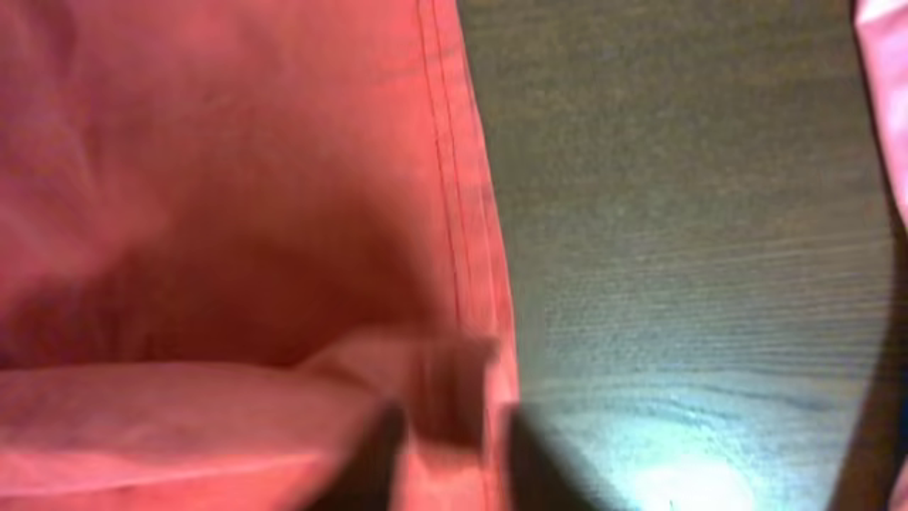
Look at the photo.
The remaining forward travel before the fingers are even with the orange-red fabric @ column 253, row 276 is 10.2 cm.
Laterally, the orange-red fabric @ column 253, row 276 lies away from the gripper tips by 8.5 cm to the left.
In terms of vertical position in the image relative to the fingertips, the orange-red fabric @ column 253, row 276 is further up.
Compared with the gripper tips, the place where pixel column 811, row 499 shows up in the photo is lower.
